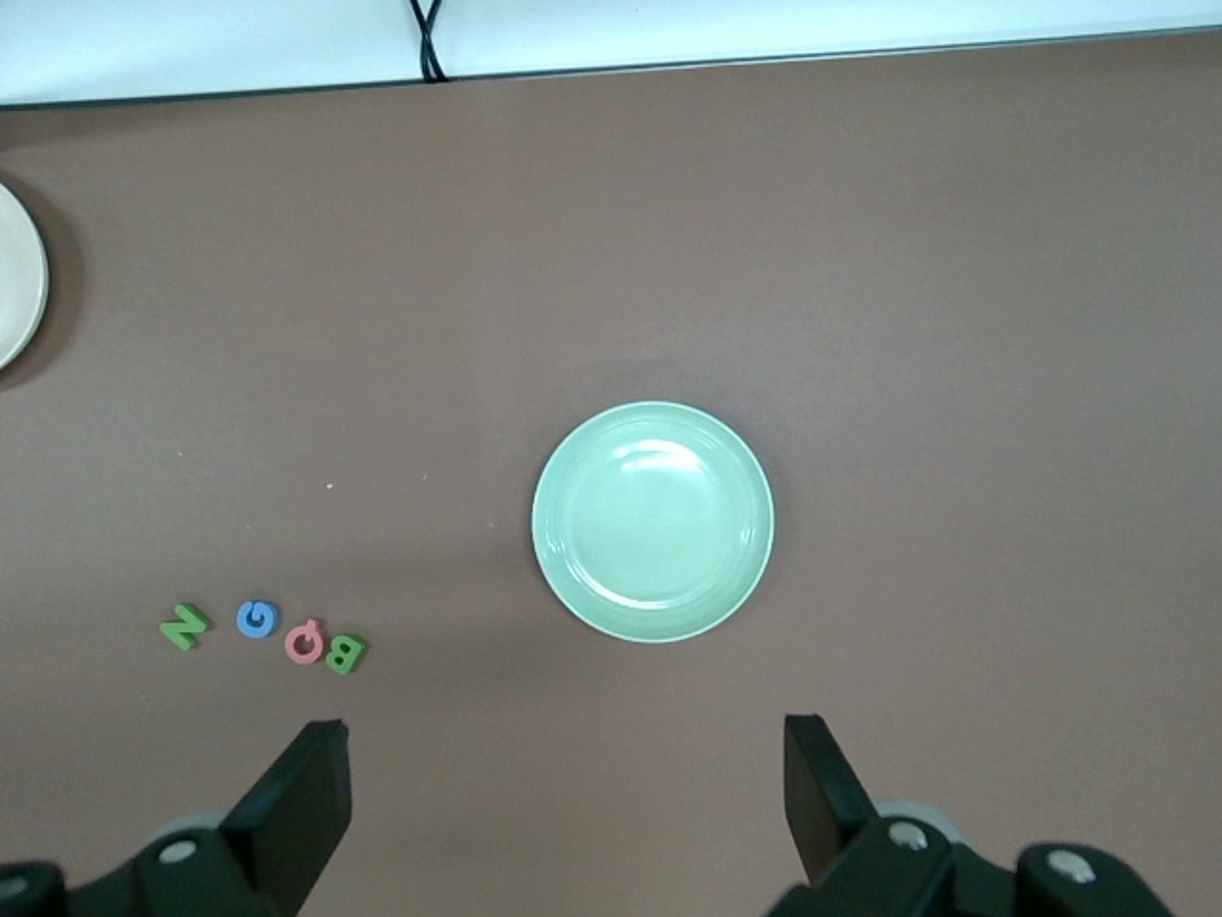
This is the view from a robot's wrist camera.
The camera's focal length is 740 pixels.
the mint green plate at <653, 520> camera range: 0.624 m
width (the mint green plate at <653, 520>): 0.198 m
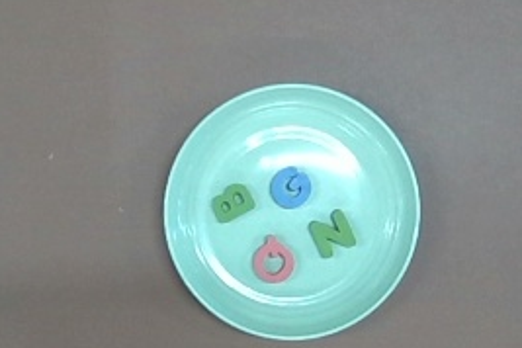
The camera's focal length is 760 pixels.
the mint green plate at <286, 126> camera range: 0.596 m
